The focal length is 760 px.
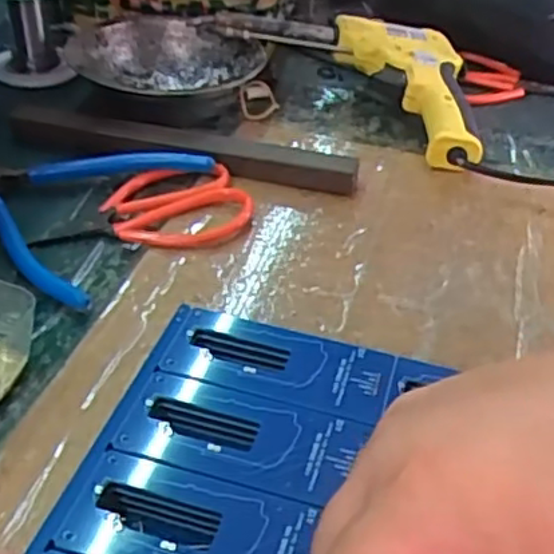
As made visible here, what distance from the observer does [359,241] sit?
40.4 cm

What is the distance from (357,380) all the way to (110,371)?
0.104m

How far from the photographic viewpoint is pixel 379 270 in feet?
1.269

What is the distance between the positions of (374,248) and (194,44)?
0.237 metres

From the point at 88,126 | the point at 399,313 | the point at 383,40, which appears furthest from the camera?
the point at 383,40

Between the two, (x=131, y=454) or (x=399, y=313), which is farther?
(x=399, y=313)

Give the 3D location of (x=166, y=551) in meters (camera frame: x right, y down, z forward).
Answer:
(-0.035, 0.087, 0.241)

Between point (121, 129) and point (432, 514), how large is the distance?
34.5cm

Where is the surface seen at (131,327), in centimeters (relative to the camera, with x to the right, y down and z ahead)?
(-6.6, 2.3, 34.5)

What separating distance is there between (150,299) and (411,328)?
0.410 feet

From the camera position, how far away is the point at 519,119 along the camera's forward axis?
54.2cm

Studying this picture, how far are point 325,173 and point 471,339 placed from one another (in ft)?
0.445

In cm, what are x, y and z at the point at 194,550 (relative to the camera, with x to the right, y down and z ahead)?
(-2.6, 8.7, 24.3)

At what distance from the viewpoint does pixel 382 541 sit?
182 millimetres

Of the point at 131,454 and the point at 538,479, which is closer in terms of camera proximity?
the point at 538,479

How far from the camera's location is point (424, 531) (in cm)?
17.8

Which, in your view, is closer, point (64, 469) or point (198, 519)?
point (198, 519)

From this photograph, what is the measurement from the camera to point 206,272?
375 millimetres

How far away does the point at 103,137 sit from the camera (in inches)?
18.12

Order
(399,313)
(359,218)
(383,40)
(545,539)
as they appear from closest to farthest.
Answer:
(545,539), (399,313), (359,218), (383,40)

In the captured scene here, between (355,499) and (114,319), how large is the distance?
0.181m

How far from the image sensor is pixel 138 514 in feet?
0.822

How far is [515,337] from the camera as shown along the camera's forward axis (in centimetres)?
35.5
